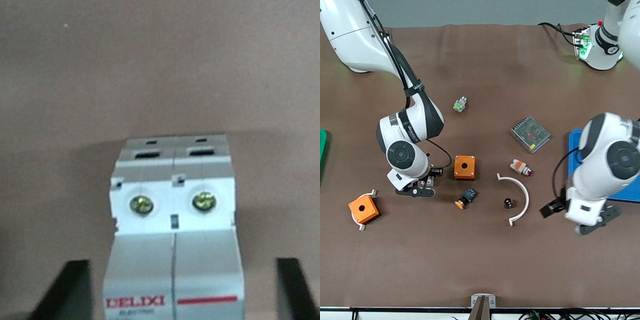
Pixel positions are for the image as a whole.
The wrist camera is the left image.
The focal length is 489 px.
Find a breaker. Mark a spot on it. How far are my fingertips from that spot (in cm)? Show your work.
Where the fingertips would meet: at (182, 280), depth ≈ 16.4 cm
Breaker: at (175, 304), depth ≈ 12.2 cm
Ahead = object depth - fingertip depth = 12.2 - 16.4 = -4.2 cm
Right of the fingertips ≈ 0.1 cm
Down from the fingertips ≈ -0.9 cm
Distance = √(ahead² + right² + down²) = √((-4.2)² + 0.1² + (-0.9)²) = 4.3 cm
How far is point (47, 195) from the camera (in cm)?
18.2
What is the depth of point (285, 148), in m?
0.179
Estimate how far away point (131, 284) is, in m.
0.122
